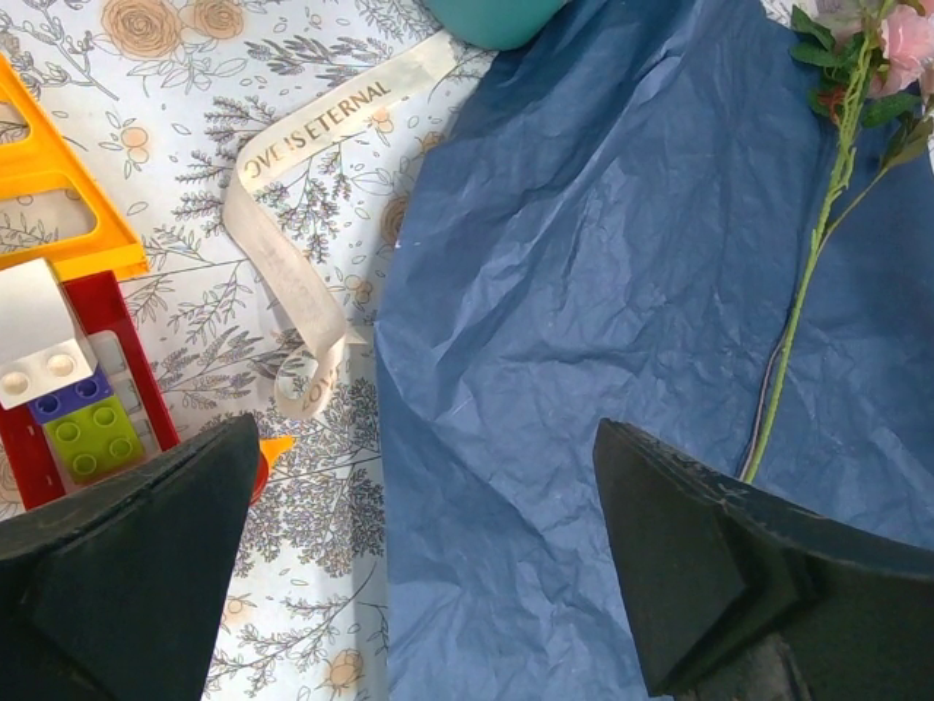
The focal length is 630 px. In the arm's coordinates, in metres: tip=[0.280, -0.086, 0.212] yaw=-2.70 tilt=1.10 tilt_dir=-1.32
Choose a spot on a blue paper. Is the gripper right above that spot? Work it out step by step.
Blue paper: pixel (619, 190)
Where the gripper would land: (299, 459)
Offset right in the image ≈ 0.189 m
Offset up in the image ≈ 0.171 m
Image right, in the arm's axes = (cos(yaw), sin(yaw)) = (cos(-2.70), sin(-2.70)) = (-0.904, -0.427)
Image up, in the arm's axes = (-sin(yaw), cos(yaw)) = (0.427, -0.904)
Move = offset right × image right + offset up × image up = 0.189 × (-0.904, -0.427) + 0.171 × (0.427, -0.904) = (-0.098, -0.235) m
New position = tip + move = (0.280, -0.086) + (-0.098, -0.235) = (0.182, -0.321) m
Length of the move = √((-0.098)² + (-0.235)²) = 0.255 m
Lined up (within 0.02 m)? 0.255 ≥ 0.02, so no
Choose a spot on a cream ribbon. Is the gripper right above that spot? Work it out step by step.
Cream ribbon: pixel (330, 120)
Where the gripper would land: (299, 459)
Offset right in the image ≈ 0.008 m
Offset up in the image ≈ 0.195 m
Image right, in the arm's axes = (cos(yaw), sin(yaw)) = (cos(-2.70), sin(-2.70)) = (-0.904, -0.427)
Image up, in the arm's axes = (-sin(yaw), cos(yaw)) = (0.427, -0.904)
Move = offset right × image right + offset up × image up = 0.008 × (-0.904, -0.427) + 0.195 × (0.427, -0.904) = (0.076, -0.180) m
New position = tip + move = (0.280, -0.086) + (0.076, -0.180) = (0.356, -0.266) m
Length of the move = √(0.076² + (-0.180)²) = 0.195 m
Lined up (within 0.02 m)? 0.195 ≥ 0.02, so no
